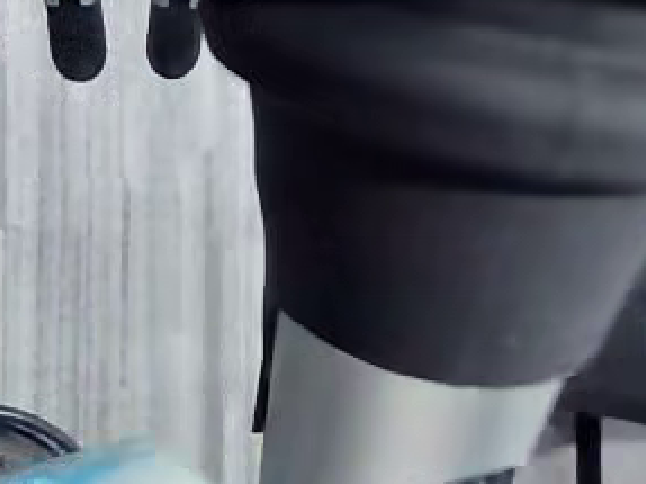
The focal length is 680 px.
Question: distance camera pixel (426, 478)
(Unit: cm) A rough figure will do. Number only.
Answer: 8

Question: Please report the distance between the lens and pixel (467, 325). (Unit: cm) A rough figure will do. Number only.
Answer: 7

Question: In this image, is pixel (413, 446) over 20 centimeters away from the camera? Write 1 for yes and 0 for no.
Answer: 0

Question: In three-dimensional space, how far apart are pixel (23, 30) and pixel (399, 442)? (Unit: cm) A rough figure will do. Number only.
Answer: 64

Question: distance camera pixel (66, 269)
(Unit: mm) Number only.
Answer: 645

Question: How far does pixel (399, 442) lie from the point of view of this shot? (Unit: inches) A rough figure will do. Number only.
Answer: 3

